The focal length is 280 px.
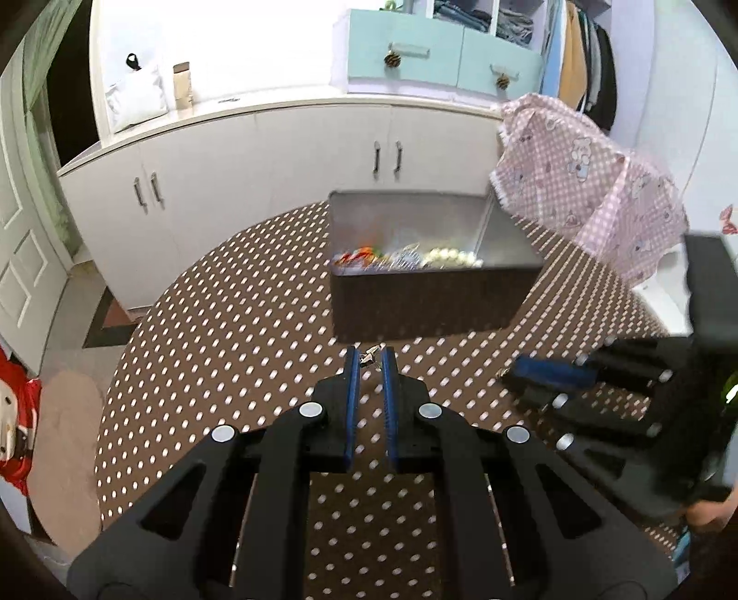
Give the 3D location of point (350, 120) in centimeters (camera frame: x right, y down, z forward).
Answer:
(-5.5, -44.4, 68.1)

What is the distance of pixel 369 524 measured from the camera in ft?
0.354

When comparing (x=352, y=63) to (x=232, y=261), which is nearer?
(x=232, y=261)

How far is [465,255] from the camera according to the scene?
10.16 inches

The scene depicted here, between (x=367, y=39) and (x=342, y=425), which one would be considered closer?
(x=342, y=425)

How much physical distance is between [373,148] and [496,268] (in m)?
0.712

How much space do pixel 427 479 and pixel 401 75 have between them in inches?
36.53

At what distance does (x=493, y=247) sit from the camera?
0.743ft

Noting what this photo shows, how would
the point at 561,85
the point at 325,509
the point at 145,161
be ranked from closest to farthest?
the point at 325,509 < the point at 145,161 < the point at 561,85

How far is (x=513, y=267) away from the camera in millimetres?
157

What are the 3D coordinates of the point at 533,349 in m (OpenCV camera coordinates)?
(0.126, 0.050, 0.193)

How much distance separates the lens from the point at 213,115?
0.568 m

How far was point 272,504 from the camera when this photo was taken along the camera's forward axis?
0.137 feet

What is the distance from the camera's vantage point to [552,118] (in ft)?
2.068

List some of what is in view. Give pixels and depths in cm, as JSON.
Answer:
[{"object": "dotted tabletop", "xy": [222, 333], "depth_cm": 18.6}, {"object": "small silver earring", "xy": [371, 356], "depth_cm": 18.4}, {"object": "pink checked cloth", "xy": [586, 183], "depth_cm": 57.2}]

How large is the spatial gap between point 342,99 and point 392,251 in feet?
1.983

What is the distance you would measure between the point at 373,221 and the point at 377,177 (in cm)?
65.4

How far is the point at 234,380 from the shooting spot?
0.533 feet
